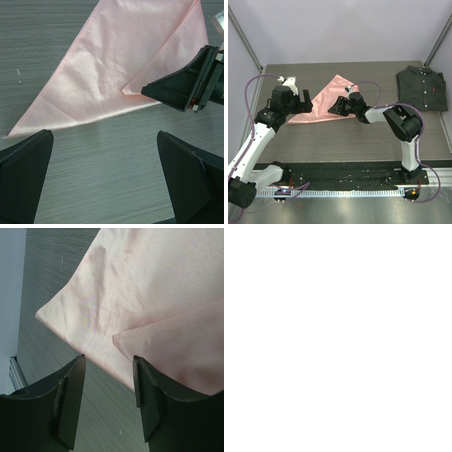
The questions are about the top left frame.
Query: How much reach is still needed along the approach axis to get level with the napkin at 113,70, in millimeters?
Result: 222
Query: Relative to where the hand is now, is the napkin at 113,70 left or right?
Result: right
